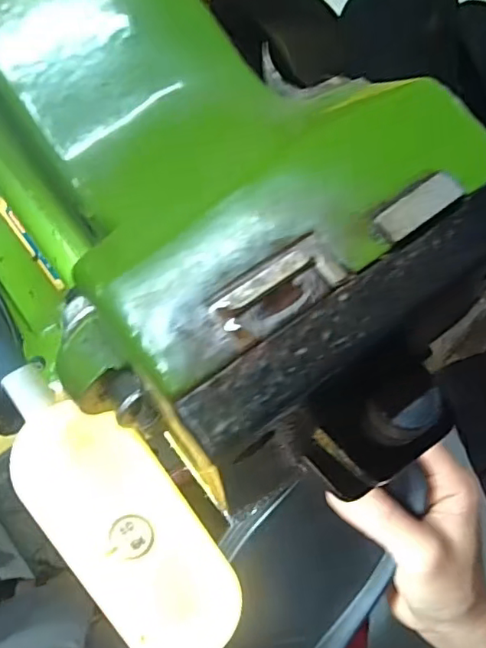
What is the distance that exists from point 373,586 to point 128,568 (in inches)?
7.51

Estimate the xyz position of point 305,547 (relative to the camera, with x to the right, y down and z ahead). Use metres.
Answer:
(0.032, 0.115, 0.277)

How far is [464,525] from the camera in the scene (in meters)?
0.278

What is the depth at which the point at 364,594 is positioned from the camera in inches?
11.17

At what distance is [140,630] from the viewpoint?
0.453ft

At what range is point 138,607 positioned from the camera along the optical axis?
0.456 feet

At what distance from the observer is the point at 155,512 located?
143mm

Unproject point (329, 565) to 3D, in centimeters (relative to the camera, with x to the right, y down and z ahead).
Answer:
(4.5, 12.6, 27.9)

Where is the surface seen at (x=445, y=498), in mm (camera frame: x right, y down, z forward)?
(107, 93, 287)

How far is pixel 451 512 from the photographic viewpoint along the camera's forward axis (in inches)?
11.12

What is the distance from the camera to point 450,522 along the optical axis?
11.02 inches

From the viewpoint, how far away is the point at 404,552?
0.267 m

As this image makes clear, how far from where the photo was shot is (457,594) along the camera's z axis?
26.4cm
